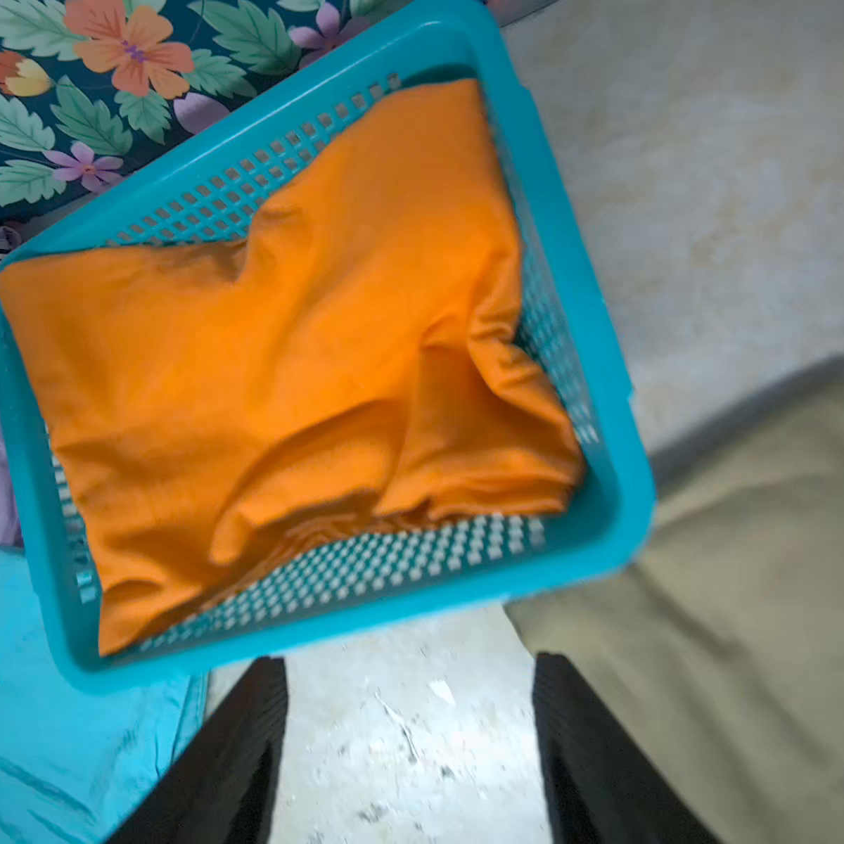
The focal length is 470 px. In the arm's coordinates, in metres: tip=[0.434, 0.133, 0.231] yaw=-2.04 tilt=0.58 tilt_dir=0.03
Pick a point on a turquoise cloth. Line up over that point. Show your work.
Turquoise cloth: pixel (77, 754)
Where the gripper would land: (468, 545)
Offset right in the image ≈ -0.320 m
Offset up in the image ≈ -0.195 m
Image right, in the arm's axes = (cos(yaw), sin(yaw)) = (cos(-2.04), sin(-2.04)) = (-0.452, -0.892)
Image up, in the arm's axes = (-sin(yaw), cos(yaw)) = (0.892, -0.452)
Move = offset right × image right + offset up × image up = -0.320 × (-0.452, -0.892) + (-0.195) × (0.892, -0.452) = (-0.029, 0.374) m
Target = tip + move = (0.434, 0.133) + (-0.029, 0.374) = (0.405, 0.507) m
Length of the move = √((-0.029)² + 0.374²) = 0.375 m
Lined up to begin with (within 0.02 m)? 0.375 ≥ 0.02, so no
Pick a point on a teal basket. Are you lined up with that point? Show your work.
Teal basket: pixel (368, 582)
Where the gripper would land: (468, 545)
Offset right in the image ≈ -0.047 m
Offset up in the image ≈ -0.019 m
Image right, in the arm's axes = (cos(yaw), sin(yaw)) = (cos(-2.04), sin(-2.04)) = (-0.452, -0.892)
Image up, in the arm's axes = (-sin(yaw), cos(yaw)) = (0.892, -0.452)
Move = offset right × image right + offset up × image up = -0.047 × (-0.452, -0.892) + (-0.019) × (0.892, -0.452) = (0.004, 0.051) m
Target = tip + move = (0.434, 0.133) + (0.004, 0.051) = (0.438, 0.184) m
Length of the move = √(0.004² + 0.051²) = 0.051 m
Lined up (within 0.02 m)? 0.051 ≥ 0.02, so no
